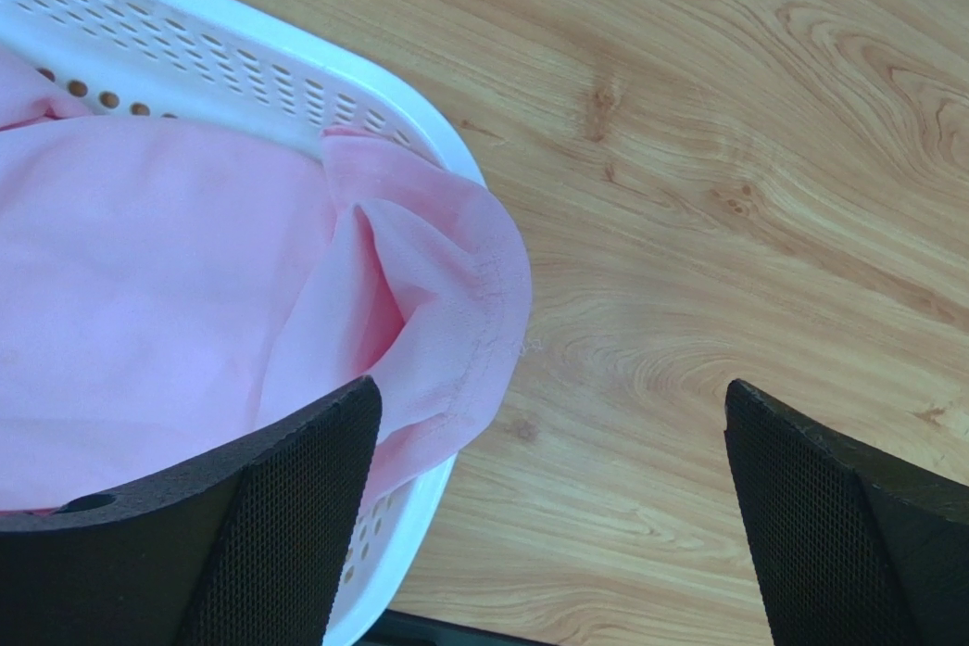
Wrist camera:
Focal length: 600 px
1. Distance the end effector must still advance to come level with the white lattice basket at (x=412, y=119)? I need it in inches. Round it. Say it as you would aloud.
Four inches
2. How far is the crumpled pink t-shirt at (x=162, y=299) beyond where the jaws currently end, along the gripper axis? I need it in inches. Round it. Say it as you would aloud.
Three inches
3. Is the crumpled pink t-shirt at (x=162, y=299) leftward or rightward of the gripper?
Left
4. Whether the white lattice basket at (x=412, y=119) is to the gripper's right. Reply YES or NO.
NO
